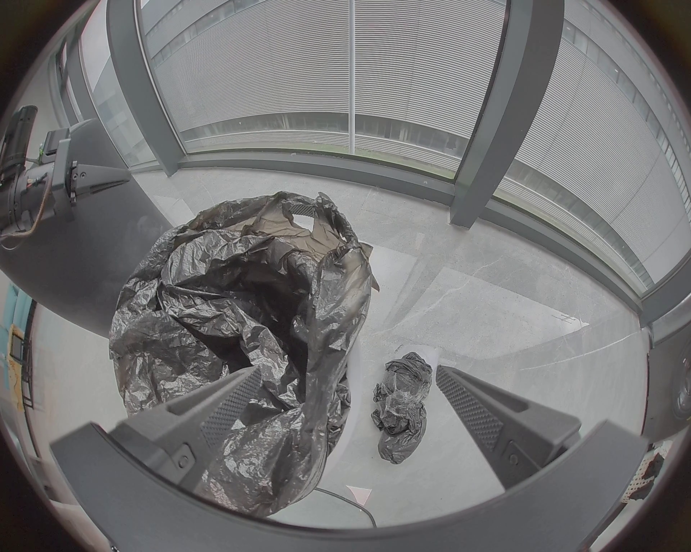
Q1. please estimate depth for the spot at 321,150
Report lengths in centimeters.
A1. 60.7 centimeters.

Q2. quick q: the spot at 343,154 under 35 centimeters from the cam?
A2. No.

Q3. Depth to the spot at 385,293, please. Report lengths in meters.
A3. 0.390 meters.

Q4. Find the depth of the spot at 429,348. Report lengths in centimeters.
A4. 29.6 centimeters.

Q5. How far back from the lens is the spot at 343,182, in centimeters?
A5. 59.1 centimeters.

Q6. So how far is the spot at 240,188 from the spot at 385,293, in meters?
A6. 0.644 meters.

